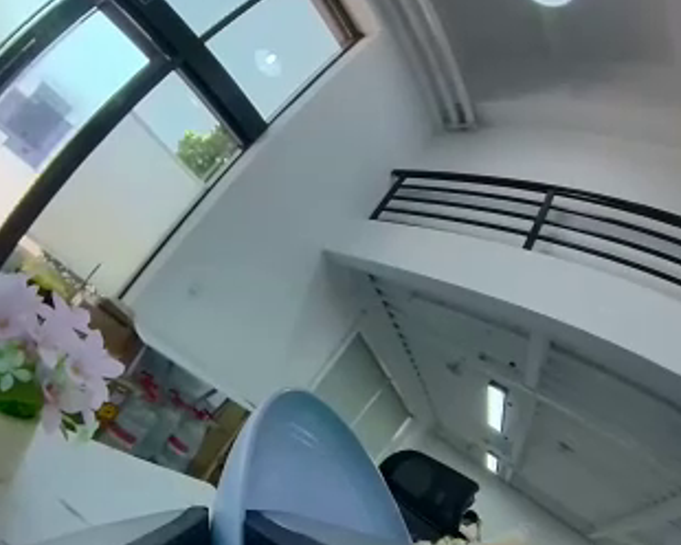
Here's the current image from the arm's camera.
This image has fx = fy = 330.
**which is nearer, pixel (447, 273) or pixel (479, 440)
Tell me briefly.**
Pixel (447, 273), I think.

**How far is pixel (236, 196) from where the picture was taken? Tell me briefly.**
Close to 2.51 metres.

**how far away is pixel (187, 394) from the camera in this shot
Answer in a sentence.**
Its depth is about 2.09 metres.

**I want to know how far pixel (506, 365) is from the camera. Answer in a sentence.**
It's roughly 3.26 metres from the lens.

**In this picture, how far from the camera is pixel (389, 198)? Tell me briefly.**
About 3.62 metres.

